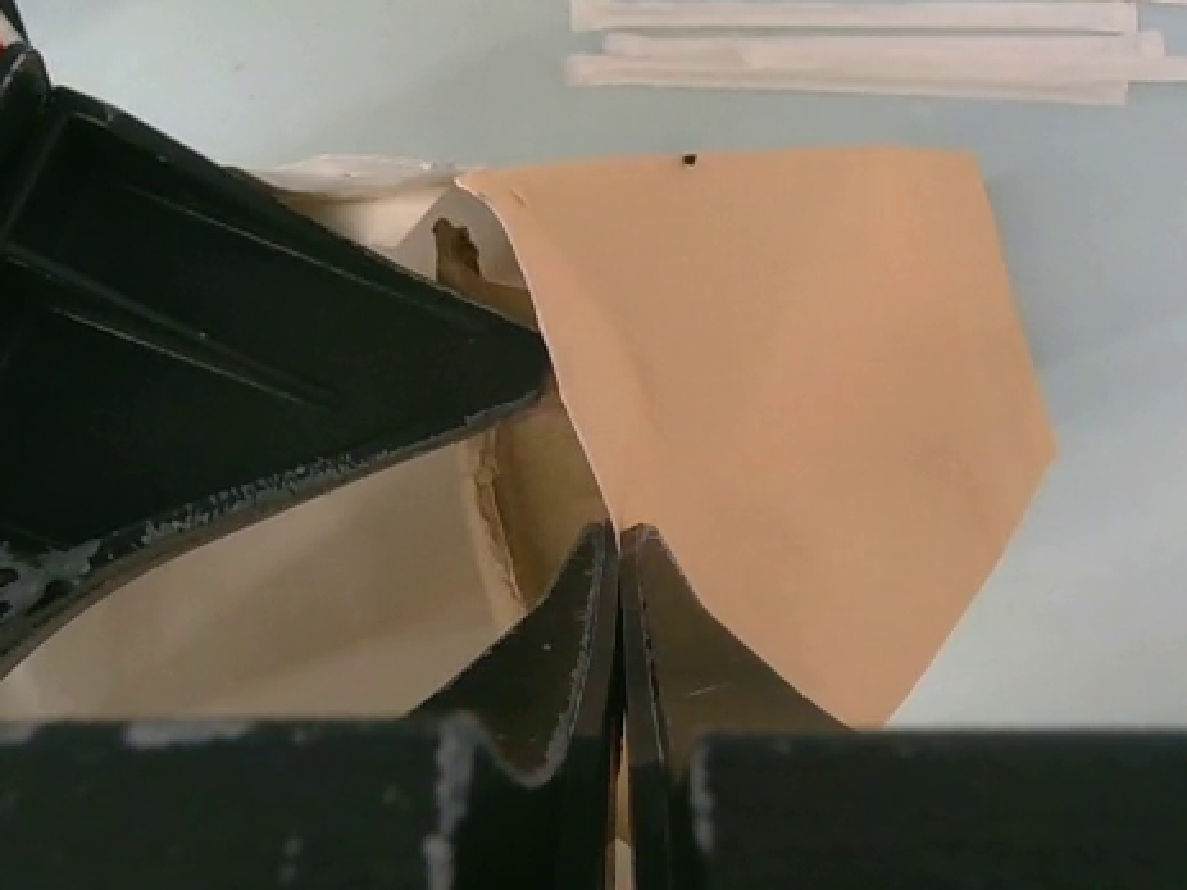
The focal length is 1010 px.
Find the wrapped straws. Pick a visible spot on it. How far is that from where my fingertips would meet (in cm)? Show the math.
Where the fingertips would meet: at (621, 543), depth ≈ 14.9 cm
Wrapped straws: at (901, 16), depth ≈ 43.2 cm
Ahead = object depth - fingertip depth = 43.2 - 14.9 = 28.3 cm
Right of the fingertips ≈ 11.9 cm
Down from the fingertips ≈ -19.6 cm
Straight-line distance = √(ahead² + right² + down²) = √(28.3² + 11.9² + (-19.6)²) = 36.4 cm
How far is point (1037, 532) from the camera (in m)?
0.433
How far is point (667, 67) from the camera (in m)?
0.446
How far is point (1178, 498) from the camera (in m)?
0.424
